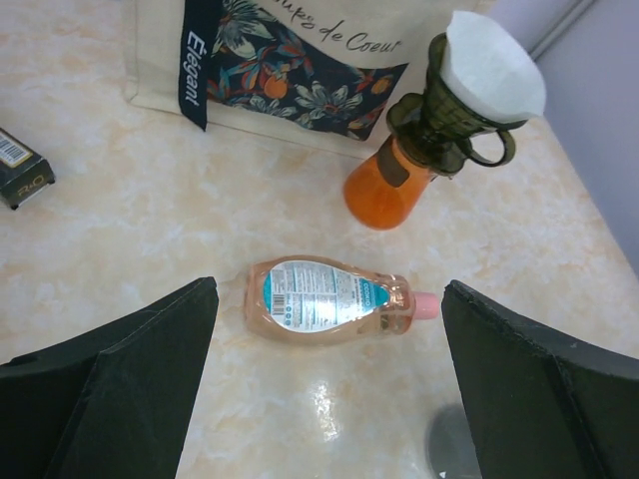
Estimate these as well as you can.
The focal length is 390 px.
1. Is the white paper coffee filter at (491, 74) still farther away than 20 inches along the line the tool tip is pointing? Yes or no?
No.
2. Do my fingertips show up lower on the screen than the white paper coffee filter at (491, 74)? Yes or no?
Yes.
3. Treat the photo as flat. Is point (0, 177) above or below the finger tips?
Point (0, 177) appears above the finger tips in the photo.
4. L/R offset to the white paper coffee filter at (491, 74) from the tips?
12.6 centimeters right, roughly.
